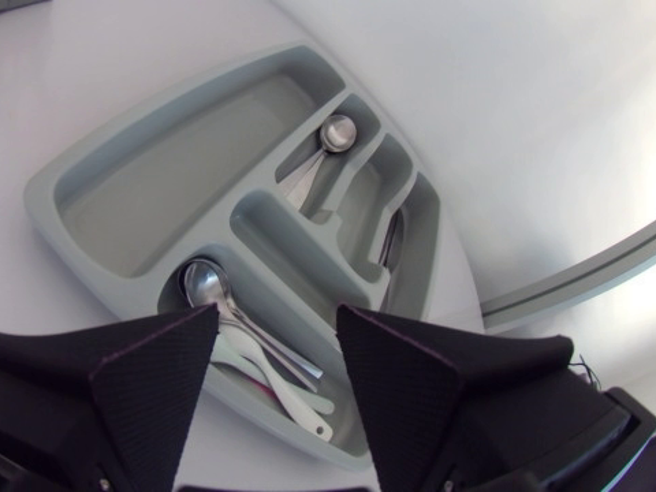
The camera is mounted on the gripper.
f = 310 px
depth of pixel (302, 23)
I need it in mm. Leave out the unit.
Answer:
502
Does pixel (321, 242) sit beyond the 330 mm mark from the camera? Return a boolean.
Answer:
false
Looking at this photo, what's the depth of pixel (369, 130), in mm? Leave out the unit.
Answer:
366
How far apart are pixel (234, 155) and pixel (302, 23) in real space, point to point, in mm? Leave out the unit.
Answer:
445
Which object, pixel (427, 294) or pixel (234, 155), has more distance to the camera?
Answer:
pixel (427, 294)
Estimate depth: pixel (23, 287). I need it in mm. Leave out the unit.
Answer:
105
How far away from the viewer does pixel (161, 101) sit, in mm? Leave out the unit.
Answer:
162
